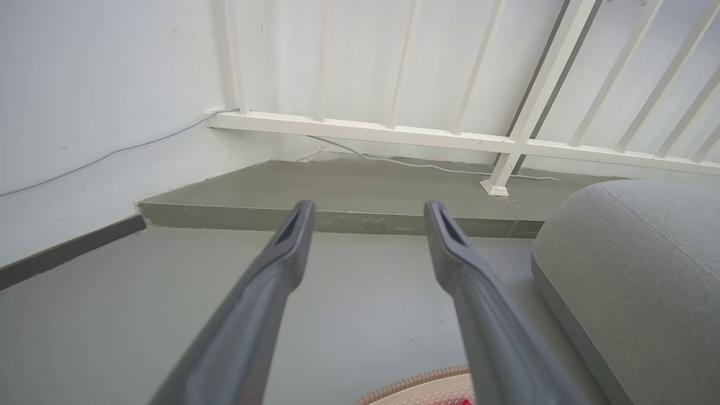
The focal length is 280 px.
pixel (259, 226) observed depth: 70.9 cm.
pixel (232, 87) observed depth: 65.4 cm.
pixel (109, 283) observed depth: 54.5 cm.
